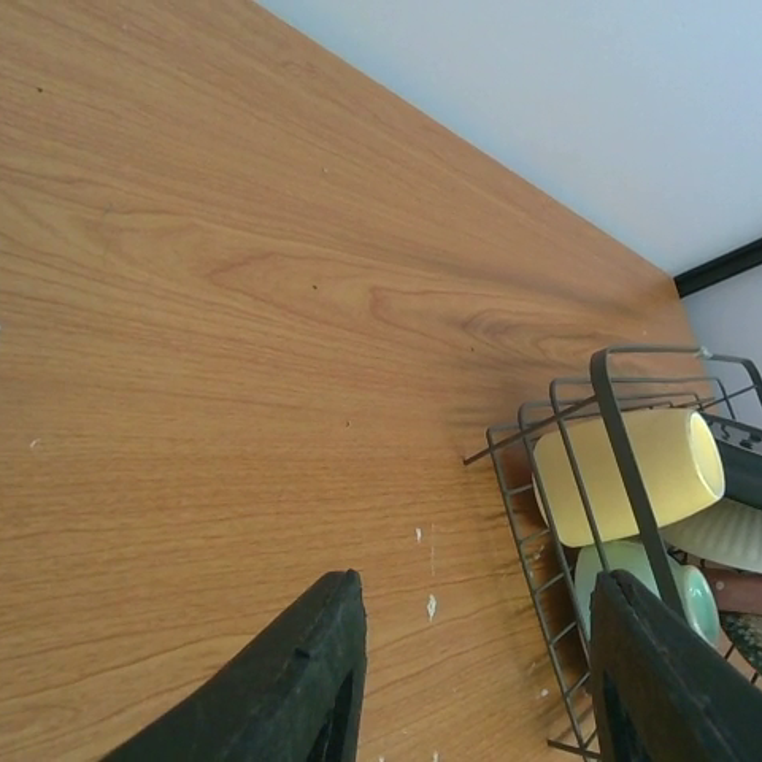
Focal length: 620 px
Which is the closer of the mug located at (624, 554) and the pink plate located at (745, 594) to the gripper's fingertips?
the mug

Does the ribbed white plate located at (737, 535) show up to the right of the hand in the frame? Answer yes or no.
yes

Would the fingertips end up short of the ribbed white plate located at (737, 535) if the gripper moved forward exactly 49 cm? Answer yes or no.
no

